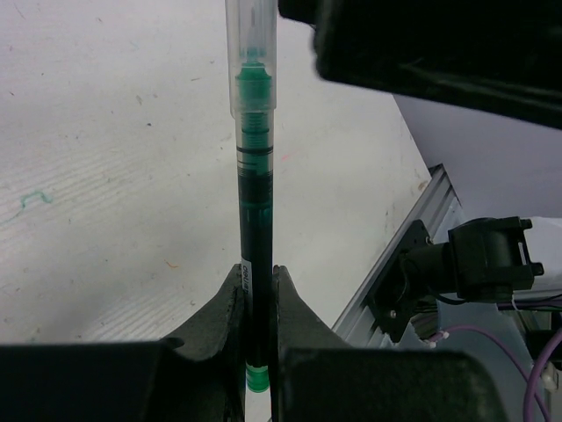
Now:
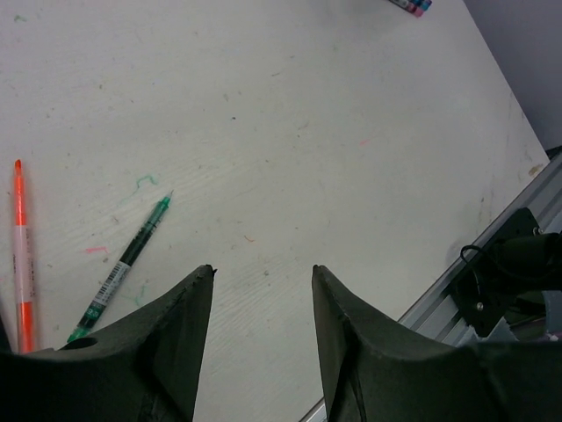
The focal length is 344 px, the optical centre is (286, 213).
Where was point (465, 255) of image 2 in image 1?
[377, 266]
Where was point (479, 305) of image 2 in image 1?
[392, 313]
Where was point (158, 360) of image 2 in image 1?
on the gripper
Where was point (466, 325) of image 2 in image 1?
[382, 333]
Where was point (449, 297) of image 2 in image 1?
[367, 308]
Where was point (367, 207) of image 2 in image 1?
[292, 224]
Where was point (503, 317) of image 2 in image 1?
[409, 321]
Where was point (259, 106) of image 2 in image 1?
[178, 113]
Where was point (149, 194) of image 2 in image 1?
[41, 216]
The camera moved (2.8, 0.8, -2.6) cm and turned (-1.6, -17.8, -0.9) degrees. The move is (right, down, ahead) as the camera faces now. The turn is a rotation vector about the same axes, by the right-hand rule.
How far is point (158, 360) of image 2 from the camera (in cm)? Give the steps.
In image 1: it moves with the camera, so can't triangulate
Depth ≈ 7.8 cm
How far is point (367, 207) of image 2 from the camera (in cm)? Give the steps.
In image 1: (292, 224)
Lens distortion: small
With the camera's turn undone = (292, 224) rotated by (1.6, 17.8, 0.9) degrees = (403, 216)
Parallax in x = 403 − 367 = 36 px
Pixels from centre = 403 − 286 = 117 px
Depth = (focal length × move right − pixels from centre × move ahead) / parallax = (344 × 2.8 − 117 × (-2.6)) / 36 = (963.2 − (-304.2)) / 36 = 1267.4 / 36 = 35.2 cm
